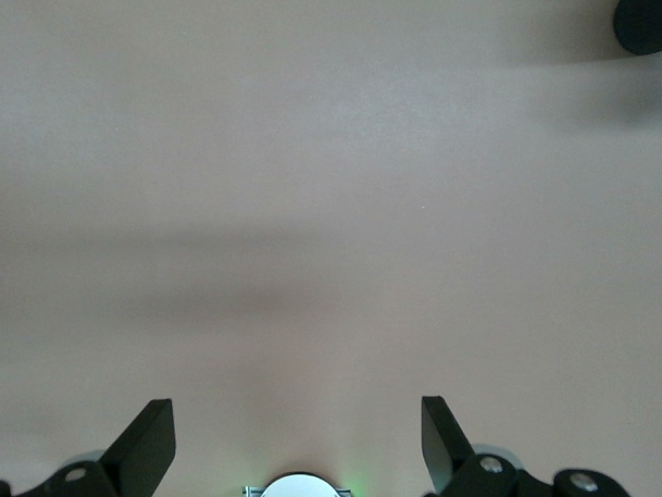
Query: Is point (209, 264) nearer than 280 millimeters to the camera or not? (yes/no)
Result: No.
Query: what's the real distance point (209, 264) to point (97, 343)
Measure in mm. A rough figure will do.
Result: 230 millimeters.
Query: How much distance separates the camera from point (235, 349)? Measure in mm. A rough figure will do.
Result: 671 millimeters.
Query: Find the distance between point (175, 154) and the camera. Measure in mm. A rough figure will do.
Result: 608 millimeters.
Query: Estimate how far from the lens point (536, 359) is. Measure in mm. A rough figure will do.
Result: 677 millimeters.
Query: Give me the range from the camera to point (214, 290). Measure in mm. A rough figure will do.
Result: 650 millimeters.
